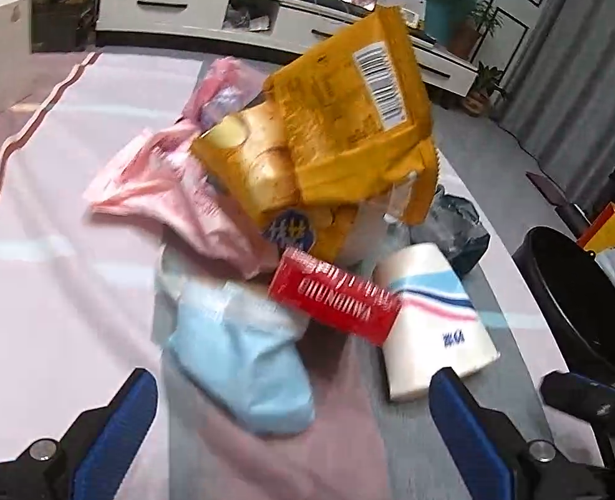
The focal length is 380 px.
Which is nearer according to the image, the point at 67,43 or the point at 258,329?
the point at 258,329

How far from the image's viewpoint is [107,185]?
0.24 meters

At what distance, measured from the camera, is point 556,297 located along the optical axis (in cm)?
48.6

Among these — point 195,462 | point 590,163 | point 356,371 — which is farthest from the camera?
point 590,163

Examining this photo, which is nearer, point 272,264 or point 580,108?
point 272,264

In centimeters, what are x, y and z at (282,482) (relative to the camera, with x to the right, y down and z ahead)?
(-1.1, 11.2, 16.1)

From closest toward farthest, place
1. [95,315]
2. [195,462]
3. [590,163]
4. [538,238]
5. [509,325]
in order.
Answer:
[195,462] → [95,315] → [509,325] → [538,238] → [590,163]

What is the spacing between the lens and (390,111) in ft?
0.54

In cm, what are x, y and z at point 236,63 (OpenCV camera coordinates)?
(-4.6, -12.4, 23.1)

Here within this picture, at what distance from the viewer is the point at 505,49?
6.991ft

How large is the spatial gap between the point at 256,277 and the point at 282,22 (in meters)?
1.74

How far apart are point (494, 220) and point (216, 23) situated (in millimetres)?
1484

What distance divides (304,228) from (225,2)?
171.8 cm

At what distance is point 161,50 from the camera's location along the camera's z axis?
153.5 centimetres

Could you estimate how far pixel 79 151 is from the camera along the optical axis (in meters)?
0.28

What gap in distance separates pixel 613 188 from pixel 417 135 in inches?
77.16

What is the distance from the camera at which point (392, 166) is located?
6.93 inches

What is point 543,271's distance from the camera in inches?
18.73

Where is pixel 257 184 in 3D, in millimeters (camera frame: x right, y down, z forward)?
(-24, -32, 182)

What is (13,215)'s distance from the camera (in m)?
0.21

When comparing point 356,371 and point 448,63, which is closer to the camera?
point 356,371

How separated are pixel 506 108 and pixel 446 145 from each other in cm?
116.1

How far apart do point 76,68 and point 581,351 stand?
65.4 cm
